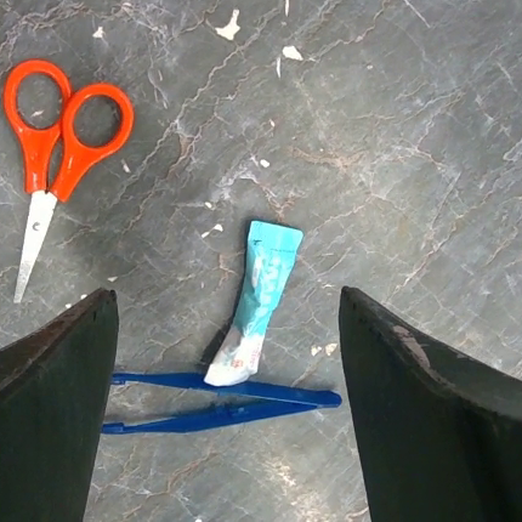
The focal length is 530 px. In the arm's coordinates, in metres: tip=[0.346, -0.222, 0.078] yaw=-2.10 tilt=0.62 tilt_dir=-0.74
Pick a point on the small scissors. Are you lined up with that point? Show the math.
Small scissors: at (37, 140)
Going straight down, the gripper lands at: (203, 235)
Offset right in the image: about -0.059 m
Offset up in the image: about 0.040 m
Image right, in the arm's axes = (cos(yaw), sin(yaw)) = (cos(-2.10), sin(-2.10)) = (-0.505, -0.863)
Image up, in the arm's axes = (-sin(yaw), cos(yaw)) = (0.863, -0.505)
Move = offset right * image right + offset up * image up = -0.059 * (-0.505, -0.863) + 0.040 * (0.863, -0.505) = (0.064, 0.031) m
New position = tip + move = (0.346, -0.222) + (0.064, 0.031) = (0.410, -0.191) m
Length of the move = sqrt(0.064^2 + 0.031^2) = 0.071 m
Lined up (within 0.02 m)? 0.071 >= 0.02, so no
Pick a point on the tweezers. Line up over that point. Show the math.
Tweezers: at (283, 399)
Going straight down, the gripper lands at: (203, 235)
Offset right in the image: about 0.034 m
Offset up in the image: about -0.078 m
Image right, in the arm's axes = (cos(yaw), sin(yaw)) = (cos(-2.10), sin(-2.10)) = (-0.505, -0.863)
Image up, in the arm's axes = (-sin(yaw), cos(yaw)) = (0.863, -0.505)
Move = offset right * image right + offset up * image up = 0.034 * (-0.505, -0.863) + (-0.078) * (0.863, -0.505) = (-0.084, 0.010) m
New position = tip + move = (0.346, -0.222) + (-0.084, 0.010) = (0.262, -0.212) m
Length of the move = sqrt((-0.084)^2 + 0.010^2) = 0.085 m
Lined up before moving (within 0.02 m)? 0.085 >= 0.02, so no
